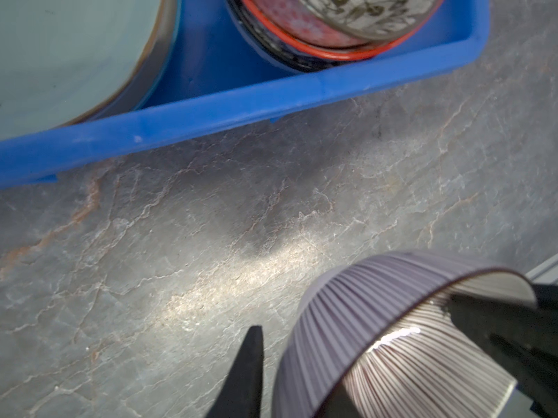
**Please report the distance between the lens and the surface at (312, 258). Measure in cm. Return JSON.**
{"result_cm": 22.9}

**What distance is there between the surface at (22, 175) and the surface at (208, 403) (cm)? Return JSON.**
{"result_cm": 22.7}

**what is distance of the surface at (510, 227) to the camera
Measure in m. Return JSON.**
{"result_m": 0.312}

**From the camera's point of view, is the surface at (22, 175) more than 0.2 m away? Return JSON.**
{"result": false}

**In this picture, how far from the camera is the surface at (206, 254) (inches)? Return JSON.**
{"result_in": 7.8}

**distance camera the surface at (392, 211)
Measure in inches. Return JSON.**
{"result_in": 9.8}

